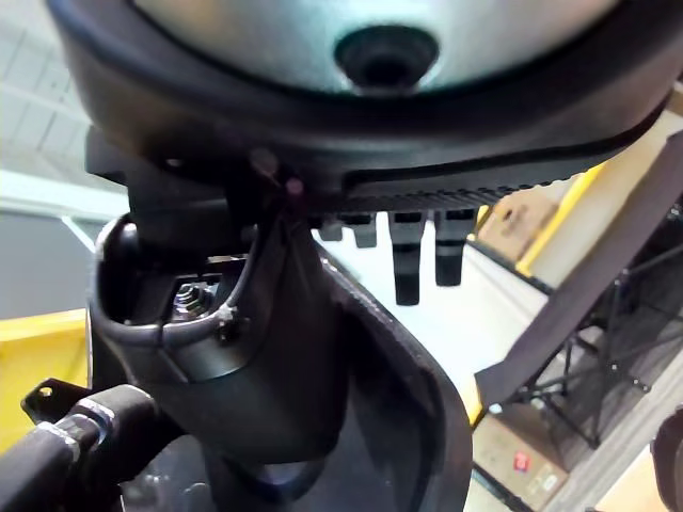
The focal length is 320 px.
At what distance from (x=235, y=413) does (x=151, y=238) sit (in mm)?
51

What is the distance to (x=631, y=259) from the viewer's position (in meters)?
1.060

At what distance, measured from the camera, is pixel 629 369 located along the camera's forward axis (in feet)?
3.751

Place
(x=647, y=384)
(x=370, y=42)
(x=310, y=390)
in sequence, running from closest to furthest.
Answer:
(x=370, y=42) < (x=310, y=390) < (x=647, y=384)

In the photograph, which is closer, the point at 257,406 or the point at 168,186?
the point at 168,186

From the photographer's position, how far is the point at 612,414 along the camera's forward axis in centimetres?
109.0

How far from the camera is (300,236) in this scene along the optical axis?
82 mm

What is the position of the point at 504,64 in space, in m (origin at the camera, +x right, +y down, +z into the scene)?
(0.023, -0.029, 0.048)

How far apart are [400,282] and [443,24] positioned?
4.32 inches

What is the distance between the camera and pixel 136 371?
7.0 cm

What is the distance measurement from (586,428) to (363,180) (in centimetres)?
151.5

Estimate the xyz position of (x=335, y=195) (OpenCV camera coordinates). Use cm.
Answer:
(-0.3, -1.4, 6.8)

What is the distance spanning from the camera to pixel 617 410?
1.082m

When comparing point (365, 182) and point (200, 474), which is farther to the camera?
point (200, 474)

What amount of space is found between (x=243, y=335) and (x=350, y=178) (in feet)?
0.129

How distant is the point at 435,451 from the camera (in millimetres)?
109

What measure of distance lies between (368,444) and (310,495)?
3.1cm

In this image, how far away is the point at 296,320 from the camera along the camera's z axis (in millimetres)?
81

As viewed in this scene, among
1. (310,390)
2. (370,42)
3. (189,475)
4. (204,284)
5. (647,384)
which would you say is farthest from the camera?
(647,384)

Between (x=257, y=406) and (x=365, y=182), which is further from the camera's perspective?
(x=257, y=406)

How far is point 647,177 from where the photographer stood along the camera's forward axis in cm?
123.9

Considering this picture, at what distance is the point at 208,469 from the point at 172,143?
135 mm

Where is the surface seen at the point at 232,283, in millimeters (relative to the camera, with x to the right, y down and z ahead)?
(-25, 5, 71)
